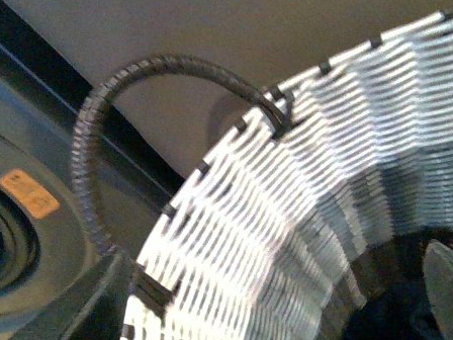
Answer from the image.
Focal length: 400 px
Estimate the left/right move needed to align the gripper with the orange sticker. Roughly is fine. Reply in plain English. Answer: Should be 20 cm left.
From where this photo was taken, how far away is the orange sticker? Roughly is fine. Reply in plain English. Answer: I'd estimate 37 cm.
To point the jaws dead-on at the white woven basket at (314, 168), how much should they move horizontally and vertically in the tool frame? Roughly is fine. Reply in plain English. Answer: Go 5 cm right and 9 cm down.
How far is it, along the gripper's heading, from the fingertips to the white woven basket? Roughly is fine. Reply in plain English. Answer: It's 19 cm.
